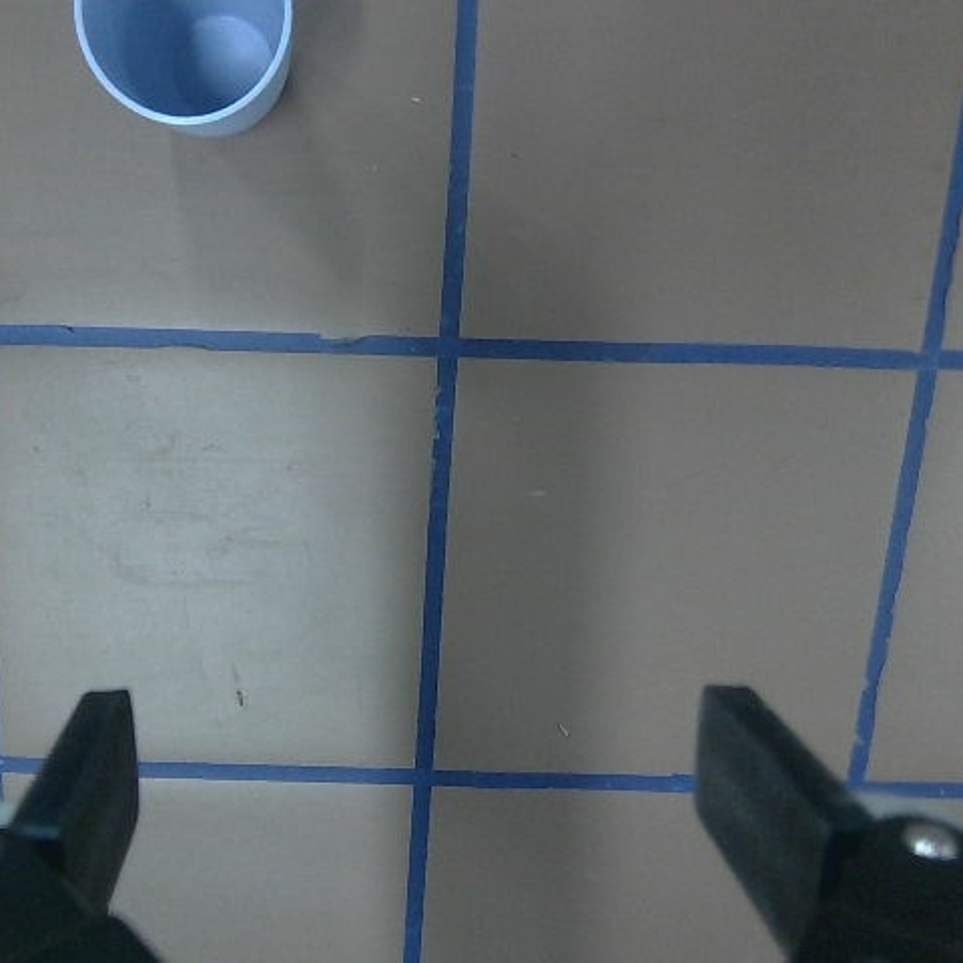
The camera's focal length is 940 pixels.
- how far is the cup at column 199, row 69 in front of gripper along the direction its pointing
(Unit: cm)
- Along where the gripper points, the separation between its tips and the cup at column 199, row 69 is 31.9cm.
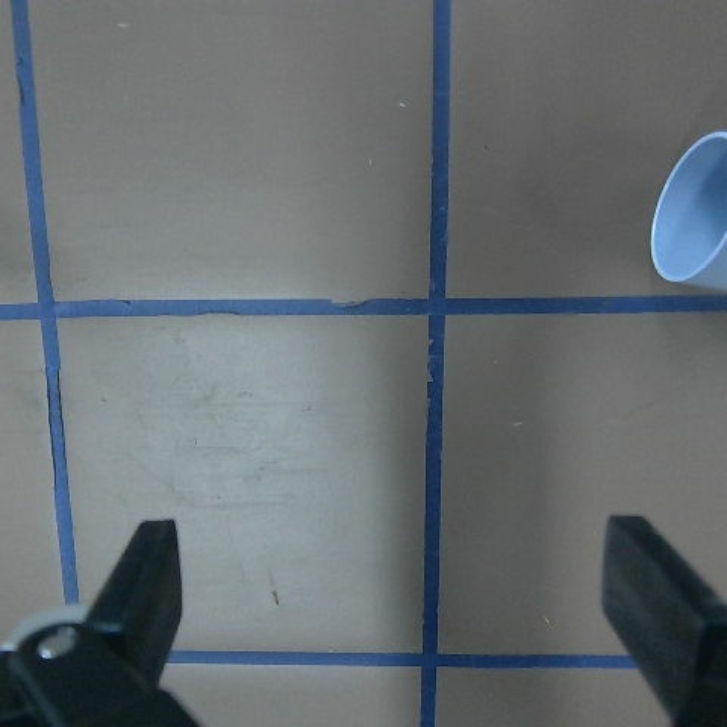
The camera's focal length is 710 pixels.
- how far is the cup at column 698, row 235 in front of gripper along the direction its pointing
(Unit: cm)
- Along where the gripper points, the separation between its tips and the cup at column 698, row 235 is 25.0cm.
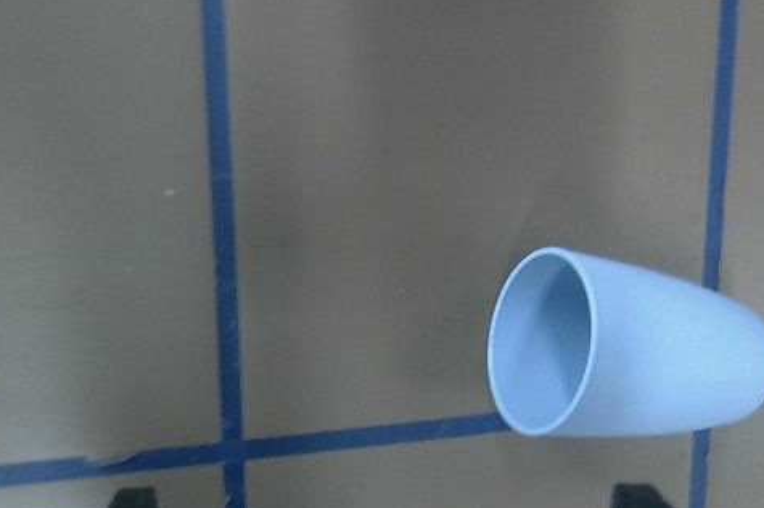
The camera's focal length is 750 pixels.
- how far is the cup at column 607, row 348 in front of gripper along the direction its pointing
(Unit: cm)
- Along where the gripper points, the separation between its tips and the cup at column 607, row 348 is 12.6cm.
